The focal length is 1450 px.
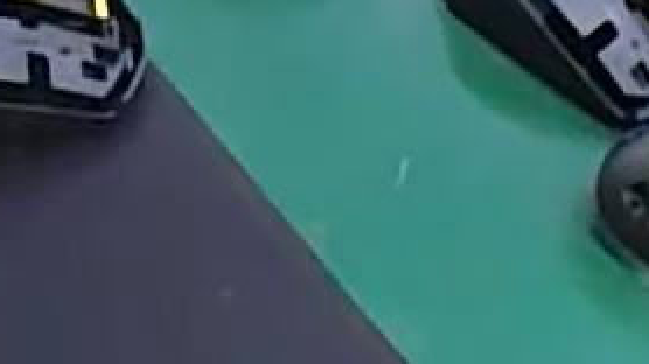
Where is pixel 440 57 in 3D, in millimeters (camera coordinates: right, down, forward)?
(40, -43, 507)

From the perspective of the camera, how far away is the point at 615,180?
1.461ft

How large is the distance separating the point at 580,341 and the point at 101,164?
0.15m

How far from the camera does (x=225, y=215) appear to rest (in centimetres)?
42.2

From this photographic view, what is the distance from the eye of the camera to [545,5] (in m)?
0.50

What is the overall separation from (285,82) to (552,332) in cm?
13.5

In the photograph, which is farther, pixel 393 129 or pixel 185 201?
pixel 393 129

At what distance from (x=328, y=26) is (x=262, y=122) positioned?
0.191 feet

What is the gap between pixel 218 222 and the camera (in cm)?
42.0

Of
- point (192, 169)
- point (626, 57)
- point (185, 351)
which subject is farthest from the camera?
point (626, 57)

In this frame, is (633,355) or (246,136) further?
(246,136)

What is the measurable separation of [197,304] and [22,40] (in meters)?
0.10

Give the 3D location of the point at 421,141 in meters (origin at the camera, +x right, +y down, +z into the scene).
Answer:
(0.031, -0.013, 0.475)

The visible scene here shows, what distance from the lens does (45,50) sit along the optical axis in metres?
0.44

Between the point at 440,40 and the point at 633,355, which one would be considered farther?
the point at 440,40

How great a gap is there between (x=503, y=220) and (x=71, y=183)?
133 mm

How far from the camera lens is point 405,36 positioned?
513 millimetres

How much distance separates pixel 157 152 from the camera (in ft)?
1.46

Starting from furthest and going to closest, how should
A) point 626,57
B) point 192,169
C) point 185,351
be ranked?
point 626,57
point 192,169
point 185,351

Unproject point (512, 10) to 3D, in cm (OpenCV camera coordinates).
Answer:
(6.4, -5.9, 50.5)

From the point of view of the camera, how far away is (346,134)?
0.48 meters

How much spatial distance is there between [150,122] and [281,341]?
0.10 meters

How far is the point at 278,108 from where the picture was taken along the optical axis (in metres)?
0.49
